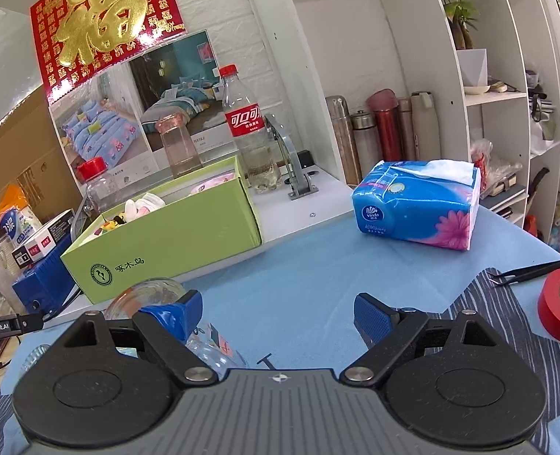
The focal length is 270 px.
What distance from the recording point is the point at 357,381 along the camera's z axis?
5.3 centimetres

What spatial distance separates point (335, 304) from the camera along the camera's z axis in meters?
0.24

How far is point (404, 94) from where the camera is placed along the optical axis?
0.61 m

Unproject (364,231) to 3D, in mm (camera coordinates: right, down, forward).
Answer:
(99, 4, 309)

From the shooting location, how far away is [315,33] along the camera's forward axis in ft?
1.69

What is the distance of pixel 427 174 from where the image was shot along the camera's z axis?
0.856 ft

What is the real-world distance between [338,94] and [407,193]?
0.43m

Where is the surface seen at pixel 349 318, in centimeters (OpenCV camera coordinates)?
(5.9, 7.7, 22.0)

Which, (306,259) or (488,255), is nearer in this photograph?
(488,255)

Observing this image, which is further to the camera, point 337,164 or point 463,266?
point 337,164

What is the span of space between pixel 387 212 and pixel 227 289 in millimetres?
196

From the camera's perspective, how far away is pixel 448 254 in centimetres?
24.0

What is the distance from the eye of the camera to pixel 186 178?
0.43m

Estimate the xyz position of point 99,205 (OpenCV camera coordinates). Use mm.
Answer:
(-348, -43, 443)

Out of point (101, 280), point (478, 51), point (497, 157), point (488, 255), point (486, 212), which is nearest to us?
point (488, 255)

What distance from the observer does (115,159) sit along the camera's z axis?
51.9 centimetres

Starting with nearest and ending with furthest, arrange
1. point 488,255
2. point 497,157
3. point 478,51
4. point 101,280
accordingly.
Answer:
point 488,255 < point 101,280 < point 478,51 < point 497,157

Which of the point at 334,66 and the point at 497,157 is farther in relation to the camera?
the point at 497,157

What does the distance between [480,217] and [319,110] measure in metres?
0.29

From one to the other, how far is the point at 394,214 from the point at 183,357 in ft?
0.83

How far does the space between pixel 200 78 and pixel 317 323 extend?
20.92 inches

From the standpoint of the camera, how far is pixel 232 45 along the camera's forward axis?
49.7 centimetres

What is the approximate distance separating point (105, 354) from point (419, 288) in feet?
0.78
